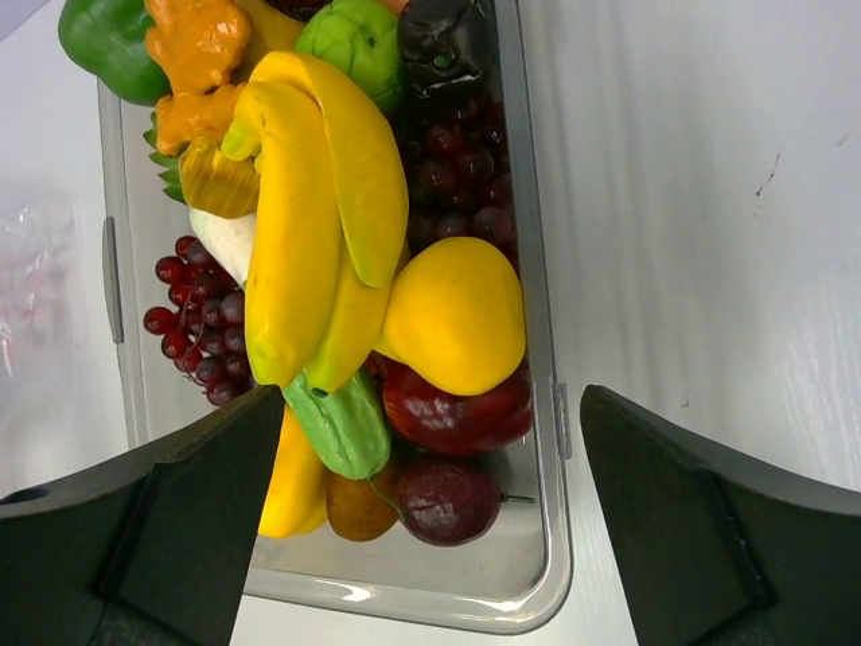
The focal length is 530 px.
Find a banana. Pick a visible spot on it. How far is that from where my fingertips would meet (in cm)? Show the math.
Where the fingertips would meet: at (429, 397), depth ~ 14.9 cm
Banana: at (276, 124), depth ~ 21.7 cm
Forward = object depth - fingertip depth = 21.7 - 14.9 = 6.8 cm
Right of the fingertips ~ -6.4 cm
Down from the fingertips ~ -10.4 cm
Total distance = sqrt(forward**2 + right**2 + down**2) = sqrt(6.8**2 + (-6.4)**2 + (-10.4)**2) = 14.0 cm
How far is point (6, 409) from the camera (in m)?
0.597
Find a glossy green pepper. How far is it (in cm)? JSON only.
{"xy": [100, 32], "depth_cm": 32.0}
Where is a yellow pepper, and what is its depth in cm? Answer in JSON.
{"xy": [293, 508], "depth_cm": 33.5}
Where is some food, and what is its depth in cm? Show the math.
Position in the image: (342, 423)
Opposite edges: (309, 440), (379, 399)
Apparent size = sqrt((379 - 309)**2 + (440 - 399)**2) = 81 px
Real size ~ 4.5 cm
Depth = focal length * real size / apparent size = 530 * 4.5 / 81 = 29.4 cm
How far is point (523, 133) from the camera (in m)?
0.248
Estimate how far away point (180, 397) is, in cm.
39.4
